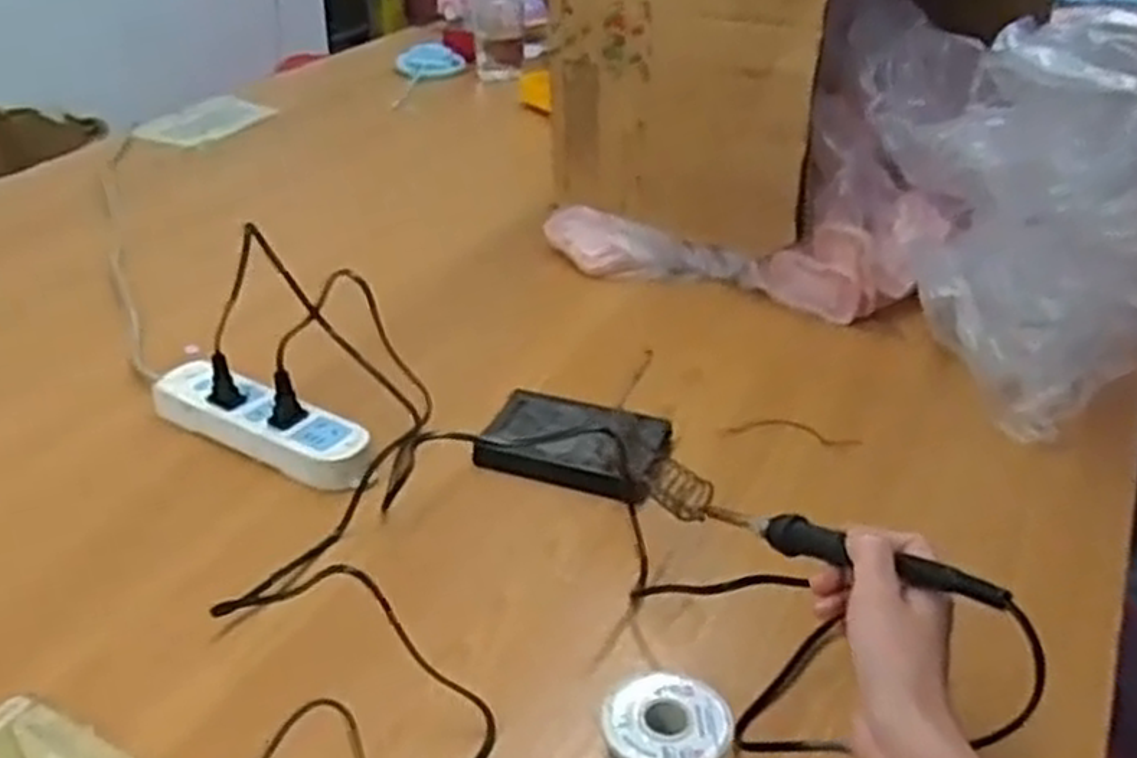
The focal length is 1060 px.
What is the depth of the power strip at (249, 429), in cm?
79.5
